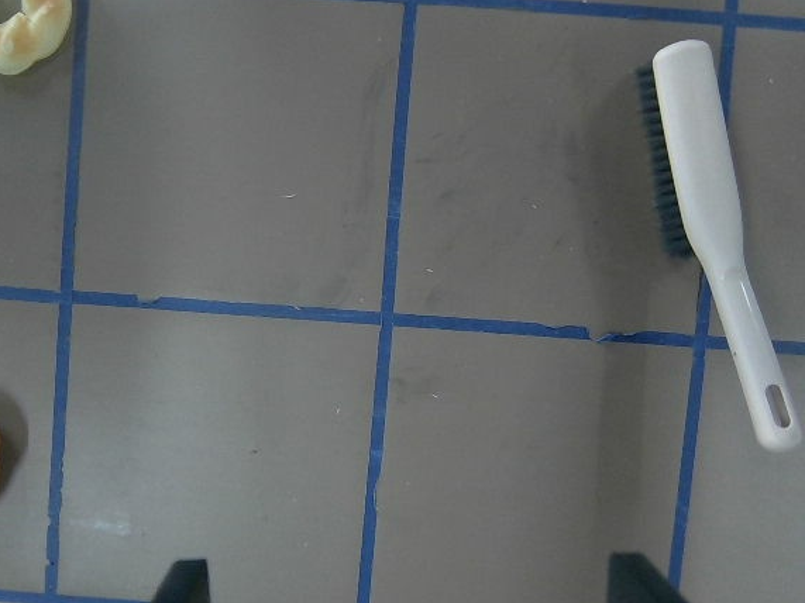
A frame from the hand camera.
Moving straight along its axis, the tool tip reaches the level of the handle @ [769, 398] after 257 mm.
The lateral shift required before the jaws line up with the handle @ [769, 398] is 247 mm right.
